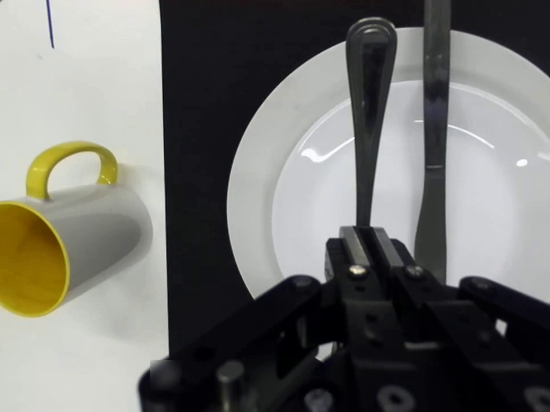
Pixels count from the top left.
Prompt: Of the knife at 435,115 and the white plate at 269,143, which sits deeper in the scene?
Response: Looks like the white plate.

